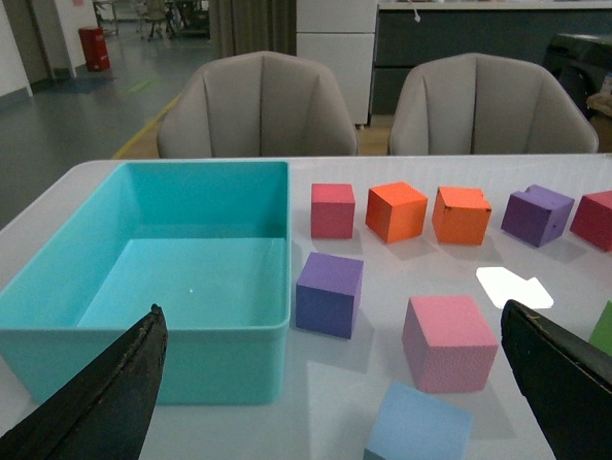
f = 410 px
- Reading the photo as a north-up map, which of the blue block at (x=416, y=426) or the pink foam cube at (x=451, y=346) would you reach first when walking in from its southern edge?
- the blue block
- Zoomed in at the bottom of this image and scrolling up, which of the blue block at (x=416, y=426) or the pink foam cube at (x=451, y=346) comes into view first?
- the blue block
